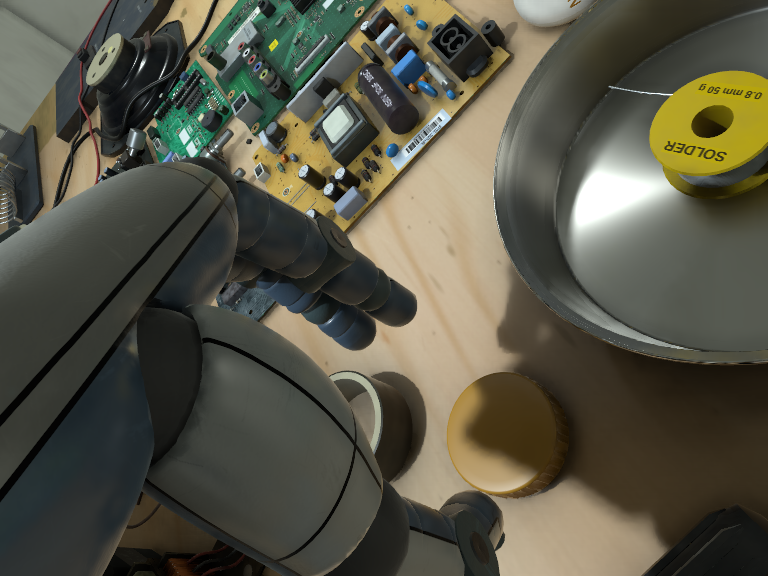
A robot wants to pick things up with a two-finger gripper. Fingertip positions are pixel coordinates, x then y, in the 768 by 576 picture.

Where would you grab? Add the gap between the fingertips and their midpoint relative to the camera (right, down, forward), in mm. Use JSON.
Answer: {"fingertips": [[442, 130], [472, 4]], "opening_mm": 78, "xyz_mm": [39, -116, 312]}

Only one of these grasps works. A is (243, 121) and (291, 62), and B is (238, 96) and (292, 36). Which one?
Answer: B

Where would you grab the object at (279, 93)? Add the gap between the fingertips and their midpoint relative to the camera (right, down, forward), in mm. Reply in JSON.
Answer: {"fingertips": [[254, 90], [283, 54]], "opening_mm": 33, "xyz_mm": [-83, -155, 433]}

